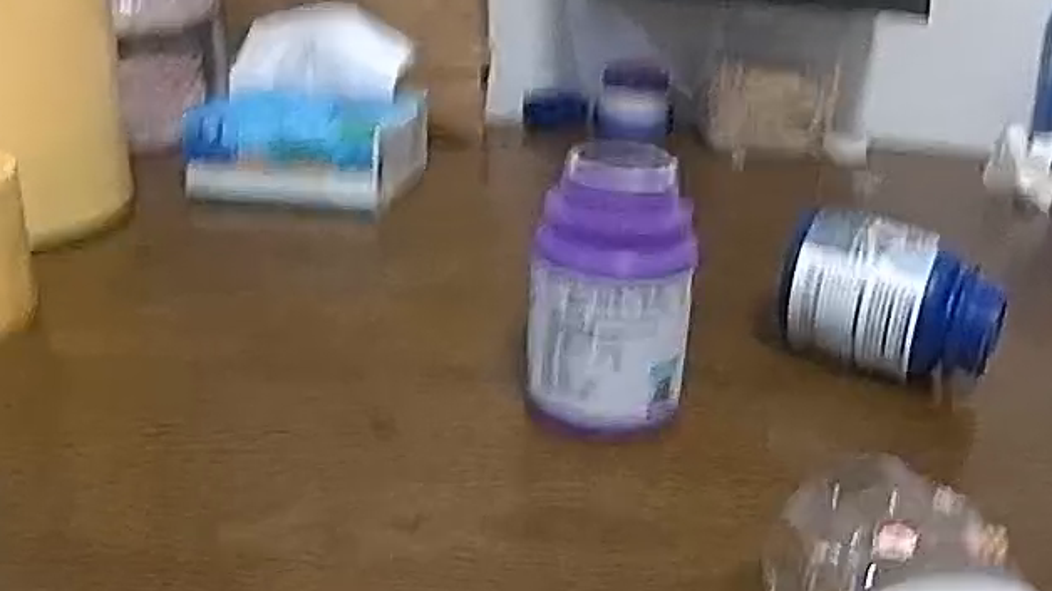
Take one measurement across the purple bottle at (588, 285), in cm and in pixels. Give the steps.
Physical span ≈ 5.8 cm
Edge pixels: (532, 280), (690, 295)
Span in the image = √((690 - 532)² + (295 - 280)²) = 159 px
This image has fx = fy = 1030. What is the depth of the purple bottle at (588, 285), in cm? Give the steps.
Depth = focal length × physical span / span in the image = 1030 × 5.8 / 159 = 37.6 cm
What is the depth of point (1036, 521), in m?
0.336
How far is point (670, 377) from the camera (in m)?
0.380
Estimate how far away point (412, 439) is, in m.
0.392
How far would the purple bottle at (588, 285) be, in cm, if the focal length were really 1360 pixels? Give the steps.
Depth = focal length × physical span / span in the image = 1360 × 5.8 / 159 = 49.6 cm
